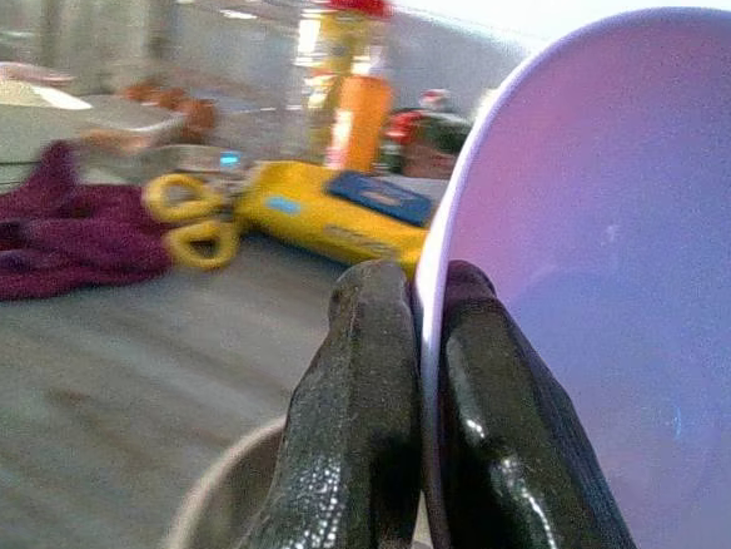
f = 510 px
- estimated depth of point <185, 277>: 0.336 m
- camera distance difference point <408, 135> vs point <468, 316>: 0.482 m
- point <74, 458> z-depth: 0.190 m
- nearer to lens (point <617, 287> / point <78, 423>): Point <617, 287>
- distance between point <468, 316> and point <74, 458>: 0.183 m
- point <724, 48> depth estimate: 0.106 m
